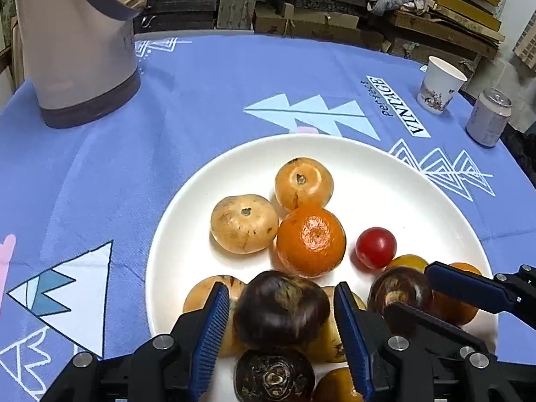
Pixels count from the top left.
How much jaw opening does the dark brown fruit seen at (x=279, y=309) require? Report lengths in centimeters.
About 4.1 cm.
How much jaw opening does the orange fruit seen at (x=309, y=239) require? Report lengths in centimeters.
About 4.4 cm.
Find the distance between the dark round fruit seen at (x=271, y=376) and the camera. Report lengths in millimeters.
Approximately 130 mm.
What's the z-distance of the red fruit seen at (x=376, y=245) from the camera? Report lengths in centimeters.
Somewhere near 18.8 cm.
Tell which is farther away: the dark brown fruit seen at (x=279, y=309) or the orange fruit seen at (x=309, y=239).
The farther one is the orange fruit.
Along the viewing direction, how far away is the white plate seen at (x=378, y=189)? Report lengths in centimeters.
Maybe 24.9 cm.
